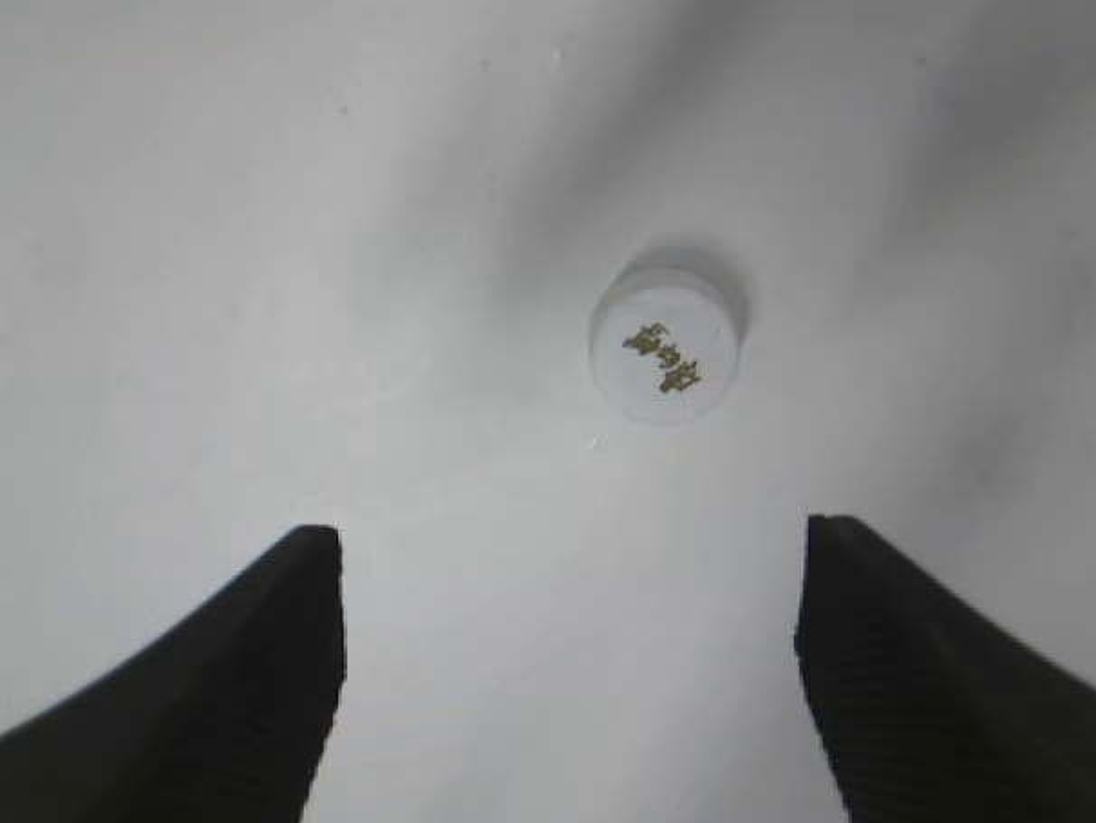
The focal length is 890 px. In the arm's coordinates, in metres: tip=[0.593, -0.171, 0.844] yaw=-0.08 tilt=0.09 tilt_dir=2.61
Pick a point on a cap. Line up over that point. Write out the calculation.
Cap: pixel (666, 346)
Going straight down, the gripper lands at: (594, 410)
Offset right in the image ≈ 0.014 m
Offset up in the image ≈ 0.017 m
Image right, in the arm's axes = (cos(yaw), sin(yaw)) = (cos(-0.08), sin(-0.08)) = (0.997, -0.080)
Image up, in the arm's axes = (-sin(yaw), cos(yaw)) = (0.080, 0.997)
Move = offset right * image right + offset up * image up = 0.014 * (0.997, -0.080) + 0.017 * (0.080, 0.997) = (0.015, 0.016) m
New position = tip + move = (0.593, -0.171) + (0.015, 0.016) = (0.608, -0.155) m
Distance to move = sqrt(0.015^2 + 0.016^2) = 0.022 m
Already lined up (within 0.02 m)? 0.022 >= 0.02, so no
